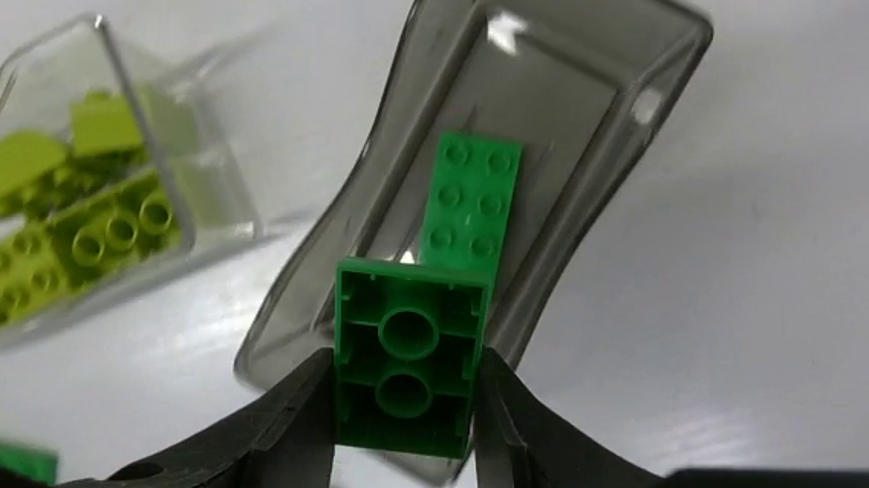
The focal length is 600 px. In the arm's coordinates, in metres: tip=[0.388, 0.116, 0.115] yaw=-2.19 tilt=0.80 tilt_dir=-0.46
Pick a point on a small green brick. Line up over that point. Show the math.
Small green brick: at (409, 320)
Going straight down, the gripper lands at: (404, 363)
Gap right in the image ≈ 0.004 m
Gap up in the image ≈ 0.012 m
Image right, in the arm's axes = (cos(yaw), sin(yaw)) = (cos(-2.19), sin(-2.19)) = (-0.580, -0.814)
Image up, in the arm's axes = (-sin(yaw), cos(yaw)) = (0.814, -0.580)
Move = gap right * image right + gap up * image up = 0.004 * (-0.580, -0.814) + 0.012 * (0.814, -0.580) = (0.007, -0.010) m
New position = tip + move = (0.388, 0.116) + (0.007, -0.010) = (0.395, 0.106) m
Distance to move = sqrt(0.007^2 + (-0.010)^2) = 0.012 m
Lined up before moving (within 0.02 m)? 0.012 < 0.02, so yes
